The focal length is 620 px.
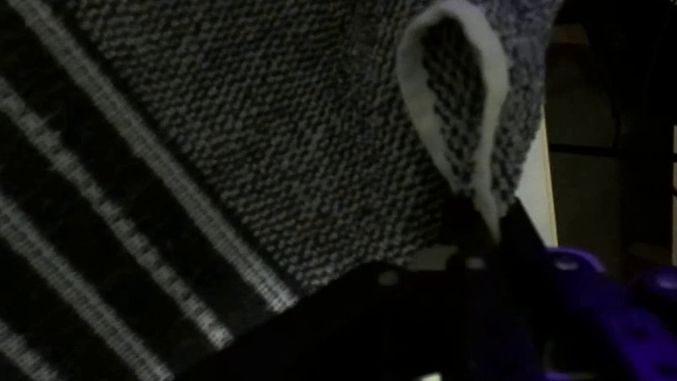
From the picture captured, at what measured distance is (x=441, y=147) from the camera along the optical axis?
16.9 cm

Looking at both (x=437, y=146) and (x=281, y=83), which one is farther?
(x=281, y=83)

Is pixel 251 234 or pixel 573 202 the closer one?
pixel 251 234

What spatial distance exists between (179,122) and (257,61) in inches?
1.17

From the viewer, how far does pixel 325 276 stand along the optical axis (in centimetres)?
18.7

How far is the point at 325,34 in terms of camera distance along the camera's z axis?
190 millimetres

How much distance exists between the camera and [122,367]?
0.603 ft

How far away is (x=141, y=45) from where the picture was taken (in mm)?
177

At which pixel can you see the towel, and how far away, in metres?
[293,72], 0.191 metres

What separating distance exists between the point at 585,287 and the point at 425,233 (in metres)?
0.065

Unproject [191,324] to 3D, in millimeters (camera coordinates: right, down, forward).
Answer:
(-43, 40, 190)

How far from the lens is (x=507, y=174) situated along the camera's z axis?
162mm

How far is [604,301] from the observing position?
0.107 meters

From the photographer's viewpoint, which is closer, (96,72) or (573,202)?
(96,72)

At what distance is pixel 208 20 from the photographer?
0.182 m

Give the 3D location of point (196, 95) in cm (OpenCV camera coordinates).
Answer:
(-4.2, -2.8, 18.5)

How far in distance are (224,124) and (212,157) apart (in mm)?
11

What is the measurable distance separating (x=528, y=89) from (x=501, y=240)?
0.043 meters
